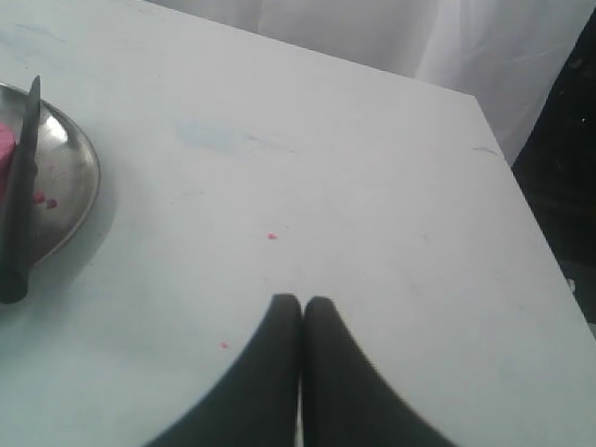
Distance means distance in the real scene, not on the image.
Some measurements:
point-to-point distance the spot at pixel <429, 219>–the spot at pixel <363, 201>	6.4 cm
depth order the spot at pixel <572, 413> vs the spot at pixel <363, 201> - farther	the spot at pixel <363, 201>
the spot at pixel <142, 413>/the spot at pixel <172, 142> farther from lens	the spot at pixel <172, 142>
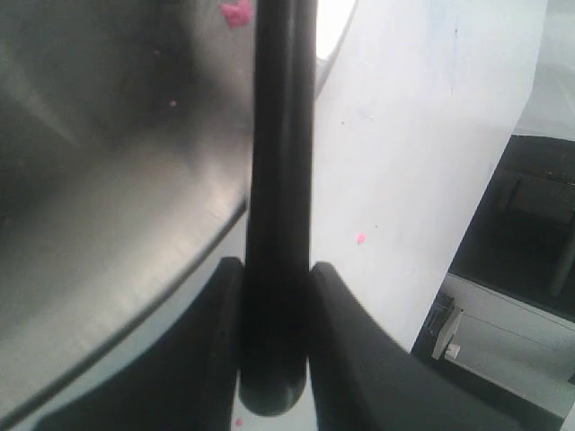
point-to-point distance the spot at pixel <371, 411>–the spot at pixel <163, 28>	8.4 cm
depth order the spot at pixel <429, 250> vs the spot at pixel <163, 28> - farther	the spot at pixel <429, 250>
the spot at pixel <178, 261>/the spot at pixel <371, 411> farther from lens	the spot at pixel <178, 261>
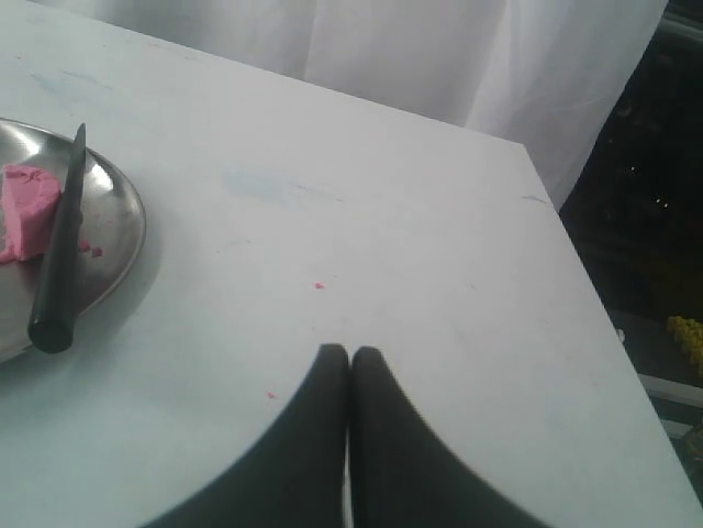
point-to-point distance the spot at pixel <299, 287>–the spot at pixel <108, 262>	13.0 cm
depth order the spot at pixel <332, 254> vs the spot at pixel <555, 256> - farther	the spot at pixel <555, 256>
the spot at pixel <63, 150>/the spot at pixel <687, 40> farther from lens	the spot at pixel <687, 40>
